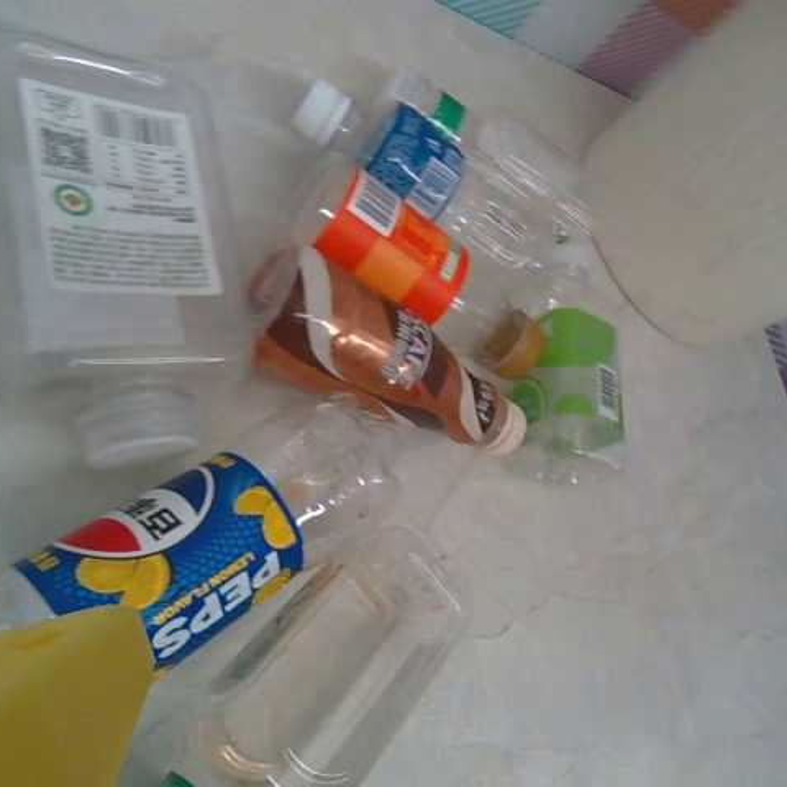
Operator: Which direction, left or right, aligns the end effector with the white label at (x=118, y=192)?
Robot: left
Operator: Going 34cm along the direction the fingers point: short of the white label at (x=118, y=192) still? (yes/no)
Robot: No
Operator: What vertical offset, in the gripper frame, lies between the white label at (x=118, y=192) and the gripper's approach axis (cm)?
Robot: up 3.5
